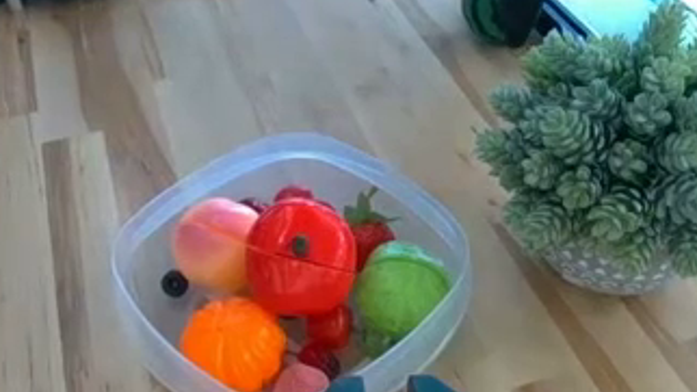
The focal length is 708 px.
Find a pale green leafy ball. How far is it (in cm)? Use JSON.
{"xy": [639, 142], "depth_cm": 34.3}
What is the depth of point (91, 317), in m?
0.424
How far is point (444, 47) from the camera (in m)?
0.626
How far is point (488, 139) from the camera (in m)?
0.391
